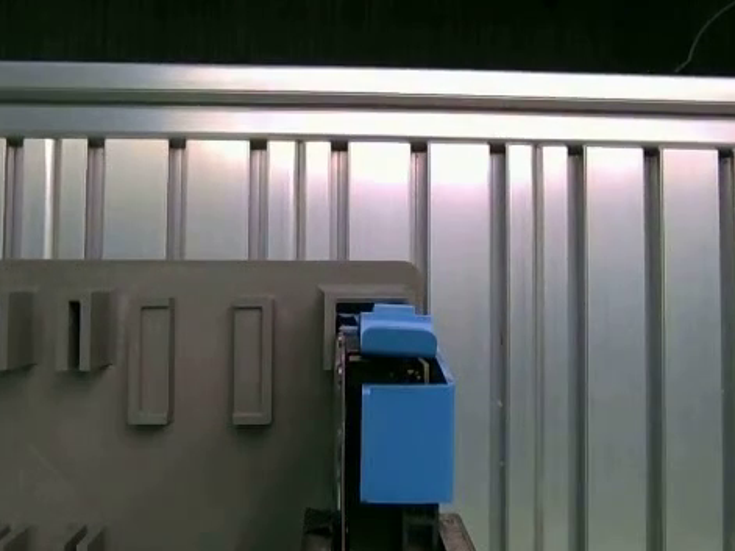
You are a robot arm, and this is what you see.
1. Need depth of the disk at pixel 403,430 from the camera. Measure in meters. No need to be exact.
0.13 meters
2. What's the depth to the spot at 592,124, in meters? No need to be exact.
0.31 meters
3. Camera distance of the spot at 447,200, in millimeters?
307 millimeters
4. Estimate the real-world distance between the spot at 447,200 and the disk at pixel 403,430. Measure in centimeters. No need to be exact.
20 centimeters
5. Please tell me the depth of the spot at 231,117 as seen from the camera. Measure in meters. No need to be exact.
0.30 meters
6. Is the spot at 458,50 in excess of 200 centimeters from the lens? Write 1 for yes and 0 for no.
0
